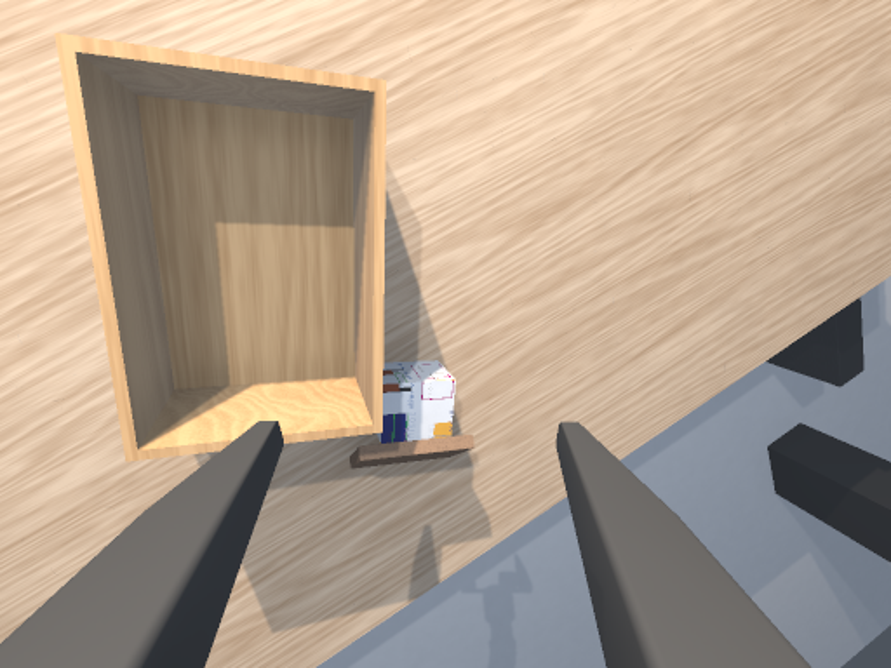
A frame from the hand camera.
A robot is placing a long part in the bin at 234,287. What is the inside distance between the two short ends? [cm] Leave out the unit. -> 23.7
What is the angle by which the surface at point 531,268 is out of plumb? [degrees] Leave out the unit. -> 90
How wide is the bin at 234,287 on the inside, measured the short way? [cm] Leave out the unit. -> 15.9
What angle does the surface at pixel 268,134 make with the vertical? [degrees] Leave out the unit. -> 90
